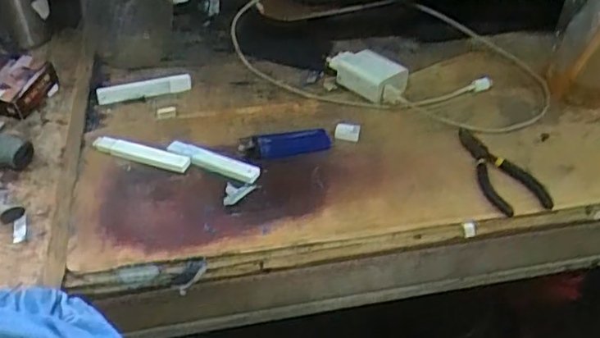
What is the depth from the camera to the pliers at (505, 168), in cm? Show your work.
Opposite edges: (458, 135), (553, 207)
Physical size across the line of sight ≈ 10.4 cm
Size in the image = √((553 - 458)² + (207 - 135)²) = 119 px
Focal length ≈ 580 px
Depth = focal length · physical size / size in the image = 580 · 10.4 / 119 = 50.7 cm
